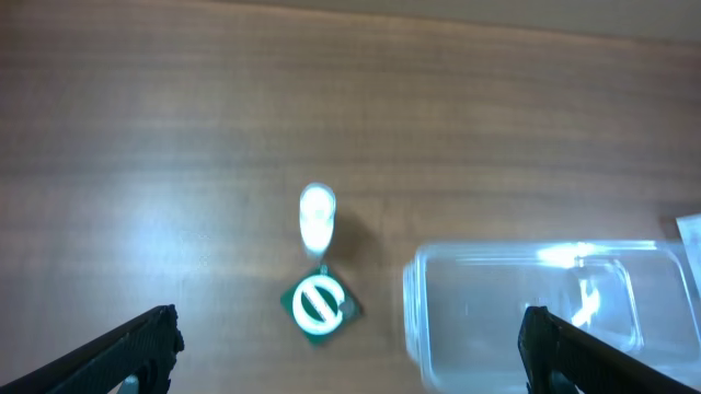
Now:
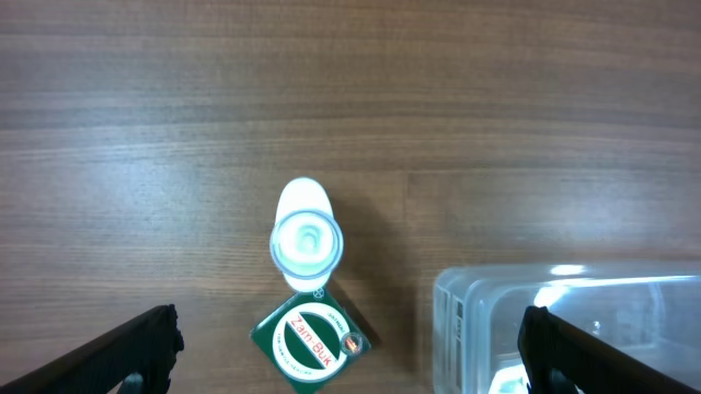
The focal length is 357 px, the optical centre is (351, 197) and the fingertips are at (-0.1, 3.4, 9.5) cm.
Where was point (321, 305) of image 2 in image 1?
[326, 278]
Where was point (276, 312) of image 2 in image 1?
[295, 282]
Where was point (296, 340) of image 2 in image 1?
[308, 302]
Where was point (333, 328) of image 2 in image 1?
[334, 295]
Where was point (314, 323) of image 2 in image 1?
[321, 291]
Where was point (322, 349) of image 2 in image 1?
[326, 309]
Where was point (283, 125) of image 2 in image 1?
[297, 170]
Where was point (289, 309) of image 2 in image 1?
[304, 279]
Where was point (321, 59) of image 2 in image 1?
[322, 132]
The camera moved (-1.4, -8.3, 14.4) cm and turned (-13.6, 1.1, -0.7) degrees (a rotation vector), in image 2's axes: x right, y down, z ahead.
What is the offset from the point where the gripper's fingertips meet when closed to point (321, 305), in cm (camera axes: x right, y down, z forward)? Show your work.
Same point in image 1: (326, 278)
Lens distortion: small
Corrected for the turn = (326, 278) rotated by (13.6, -1.1, 0.7) degrees = (319, 192)
Parallax in y = 192 - 305 = -113 px
Pixels from centre = 192 - 197 = -5 px
Depth = (focal length * move down - pixels from centre * move ahead) / parallax = (357 * (-8.3) - (-5) * 14.4) / (-113) = (-2963.1 - (-72)) / (-113) = -2891.1 / (-113) = 25.6 cm
Right of the camera = (x - centre x) * depth / focal length = (321 - 351) * 25.6 / 357 = -2.2 cm
Down from the camera = (y - centre y) * depth / focal length = (305 - 197) * 25.6 / 357 = 7.7 cm
Offset = (right, down, depth) - fingertips = (-2.2, 7.7, 25.6) - (-0.1, 3.4, 9.5) = (-2.1, 4.3, 16.1) cm
Between the fingers? no
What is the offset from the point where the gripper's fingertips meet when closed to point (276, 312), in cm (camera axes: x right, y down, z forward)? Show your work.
Same point in image 1: (295, 282)
Lens distortion: small
Corrected for the turn = (295, 282) rotated by (13.6, -1.1, 0.7) degrees = (289, 195)
Parallax in y = 195 - 312 = -117 px
Pixels from centre = 195 - 197 = -2 px
Depth = (focal length * move down - pixels from centre * move ahead) / parallax = (357 * (-8.3) - (-2) * 14.4) / (-117) = (-2963.1 - (-28.8)) / (-117) = -2934.3 / (-117) = 25.1 cm
Right of the camera = (x - centre x) * depth / focal length = (276 - 351) * 25.1 / 357 = -5.3 cm
Down from the camera = (y - centre y) * depth / focal length = (312 - 197) * 25.1 / 357 = 8.1 cm
Offset = (right, down, depth) - fingertips = (-5.3, 8.1, 25.1) - (-0.1, 3.4, 9.5) = (-5.2, 4.7, 15.6) cm
Between the fingers? no
